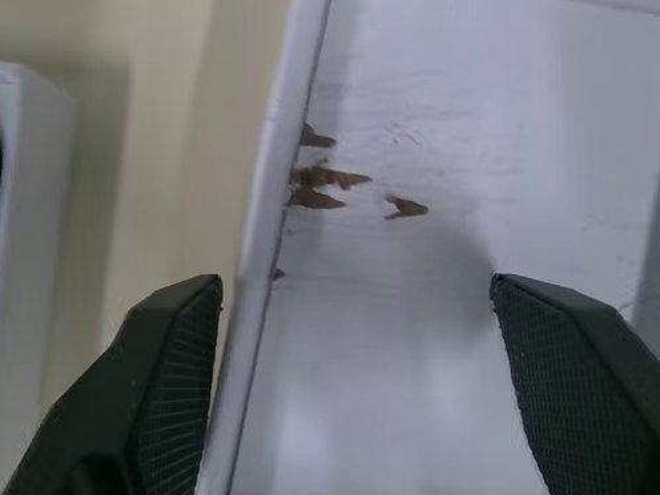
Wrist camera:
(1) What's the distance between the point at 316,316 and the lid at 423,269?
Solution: approx 2.4cm
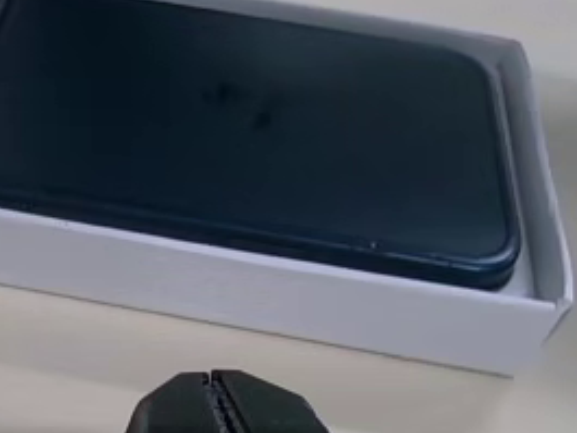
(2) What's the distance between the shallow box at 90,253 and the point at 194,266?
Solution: approx 2.0cm
